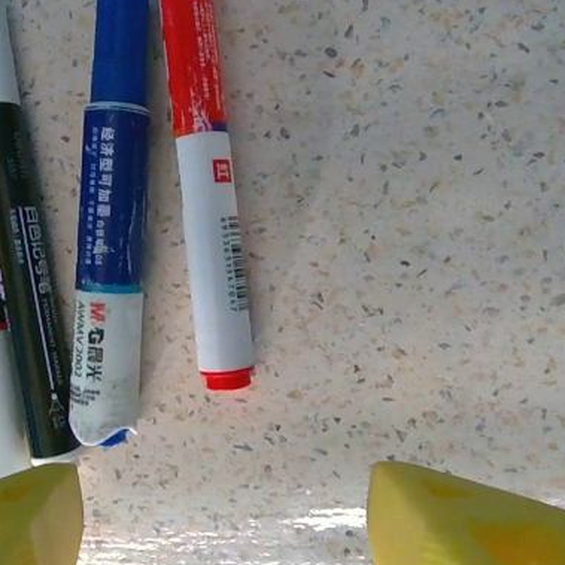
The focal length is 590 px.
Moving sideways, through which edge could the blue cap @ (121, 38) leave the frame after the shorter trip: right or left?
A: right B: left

B: left

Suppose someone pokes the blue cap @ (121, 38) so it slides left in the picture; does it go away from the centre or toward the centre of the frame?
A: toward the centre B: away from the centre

B: away from the centre

